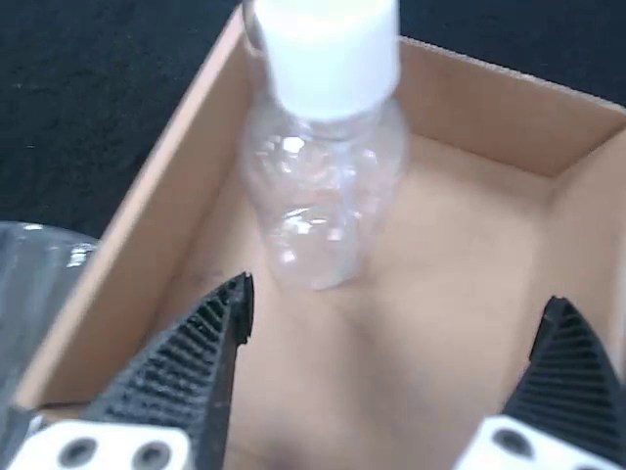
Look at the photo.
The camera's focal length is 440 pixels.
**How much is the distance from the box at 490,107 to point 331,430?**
0.135 meters.

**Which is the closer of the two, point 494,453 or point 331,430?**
Point 494,453.

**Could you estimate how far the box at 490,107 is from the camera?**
0.170 meters.

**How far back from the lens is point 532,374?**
0.090 meters.

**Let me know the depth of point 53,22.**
0.222 meters.

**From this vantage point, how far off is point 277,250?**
0.176 meters.

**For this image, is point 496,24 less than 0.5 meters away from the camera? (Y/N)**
Y.

